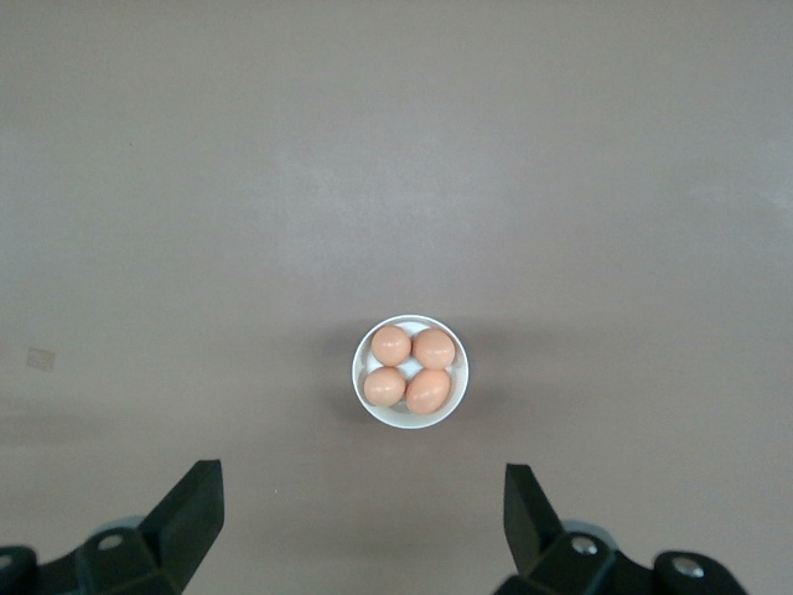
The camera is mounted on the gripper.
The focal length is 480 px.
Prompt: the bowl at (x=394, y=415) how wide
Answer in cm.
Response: 12.1 cm

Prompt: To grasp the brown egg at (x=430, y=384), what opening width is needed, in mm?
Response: 44 mm

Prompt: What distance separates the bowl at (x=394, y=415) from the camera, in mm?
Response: 506 mm

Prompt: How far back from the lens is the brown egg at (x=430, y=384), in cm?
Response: 49.4 cm

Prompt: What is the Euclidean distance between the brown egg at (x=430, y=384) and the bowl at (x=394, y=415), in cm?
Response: 5.2 cm

